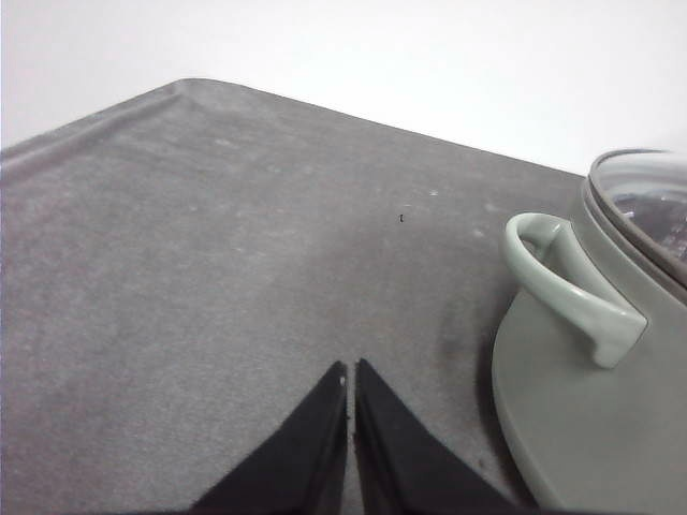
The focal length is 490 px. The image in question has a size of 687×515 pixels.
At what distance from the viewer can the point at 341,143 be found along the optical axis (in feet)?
2.063

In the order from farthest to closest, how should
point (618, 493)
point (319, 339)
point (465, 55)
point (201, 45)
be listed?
point (201, 45)
point (465, 55)
point (319, 339)
point (618, 493)

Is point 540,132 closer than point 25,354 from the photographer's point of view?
No

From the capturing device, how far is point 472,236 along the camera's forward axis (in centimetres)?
47.9

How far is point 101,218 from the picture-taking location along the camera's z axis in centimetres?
37.2

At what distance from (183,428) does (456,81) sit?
591mm

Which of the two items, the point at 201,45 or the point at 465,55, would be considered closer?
the point at 465,55

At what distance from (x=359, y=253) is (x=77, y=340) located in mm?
214

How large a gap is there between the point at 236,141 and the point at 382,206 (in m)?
0.193

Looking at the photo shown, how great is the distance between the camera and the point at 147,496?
0.684 ft

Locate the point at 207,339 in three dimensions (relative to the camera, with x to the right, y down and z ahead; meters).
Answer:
(-0.089, 0.049, 0.291)

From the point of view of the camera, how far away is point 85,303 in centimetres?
29.5

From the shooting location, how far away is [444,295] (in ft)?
1.257

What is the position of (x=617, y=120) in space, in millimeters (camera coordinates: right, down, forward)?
(356, -187, 671)

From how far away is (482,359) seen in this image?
32.8 cm

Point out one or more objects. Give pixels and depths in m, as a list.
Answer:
- steamer [601,429]: 0.187 m

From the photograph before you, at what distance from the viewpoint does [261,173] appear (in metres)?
0.499

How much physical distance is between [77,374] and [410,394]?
180 mm
